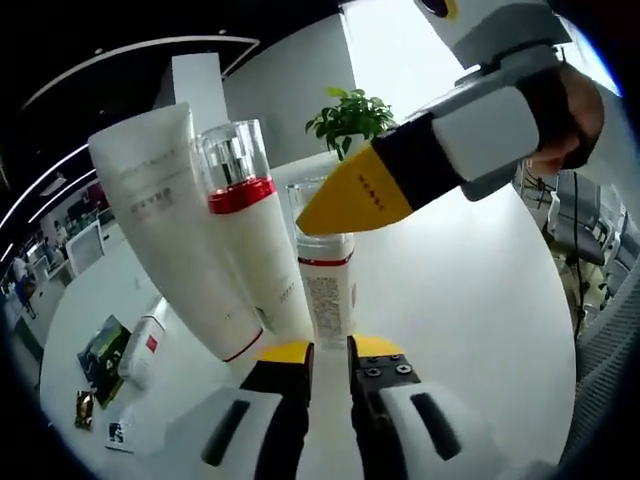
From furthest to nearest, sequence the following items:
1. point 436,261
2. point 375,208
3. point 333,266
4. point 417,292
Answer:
point 436,261, point 417,292, point 333,266, point 375,208

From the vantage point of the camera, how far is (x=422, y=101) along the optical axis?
1655mm

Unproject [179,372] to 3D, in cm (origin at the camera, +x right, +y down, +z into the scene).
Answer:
(-13.4, 12.2, 13.2)

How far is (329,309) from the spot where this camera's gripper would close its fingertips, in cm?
1.6

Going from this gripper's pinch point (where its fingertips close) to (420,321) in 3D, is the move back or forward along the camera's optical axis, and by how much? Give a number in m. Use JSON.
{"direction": "forward", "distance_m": 0.031}

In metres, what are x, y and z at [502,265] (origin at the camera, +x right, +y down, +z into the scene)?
(0.209, 0.029, 0.180)

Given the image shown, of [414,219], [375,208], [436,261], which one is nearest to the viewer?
[375,208]

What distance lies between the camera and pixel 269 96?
2.511m

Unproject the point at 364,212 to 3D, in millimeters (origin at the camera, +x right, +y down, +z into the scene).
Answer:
(14, -10, 71)

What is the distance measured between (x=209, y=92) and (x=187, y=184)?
10.227ft

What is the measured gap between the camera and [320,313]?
11.8 cm

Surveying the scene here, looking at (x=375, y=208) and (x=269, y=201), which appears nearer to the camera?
(x=375, y=208)

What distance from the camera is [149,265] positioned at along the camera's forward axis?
3.01 inches

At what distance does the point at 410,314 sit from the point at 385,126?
813mm

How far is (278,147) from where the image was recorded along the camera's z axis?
9.450 ft

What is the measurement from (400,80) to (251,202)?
2.418 meters

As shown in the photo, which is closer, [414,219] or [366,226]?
[366,226]

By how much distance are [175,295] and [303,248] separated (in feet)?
0.240

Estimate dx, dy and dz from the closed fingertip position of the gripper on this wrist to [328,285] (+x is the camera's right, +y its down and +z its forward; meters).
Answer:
(0.005, -0.027, -0.017)

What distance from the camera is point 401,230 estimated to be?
292 millimetres

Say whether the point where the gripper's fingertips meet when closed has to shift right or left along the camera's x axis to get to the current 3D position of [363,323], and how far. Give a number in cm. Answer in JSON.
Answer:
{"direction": "right", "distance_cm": 3.6}

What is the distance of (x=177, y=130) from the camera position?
7.6 centimetres

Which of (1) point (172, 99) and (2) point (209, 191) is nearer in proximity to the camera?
(2) point (209, 191)

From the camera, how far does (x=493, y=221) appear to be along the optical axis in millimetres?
264

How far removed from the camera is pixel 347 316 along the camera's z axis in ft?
0.386

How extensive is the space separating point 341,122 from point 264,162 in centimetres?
76.9

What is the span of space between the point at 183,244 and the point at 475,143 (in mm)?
122
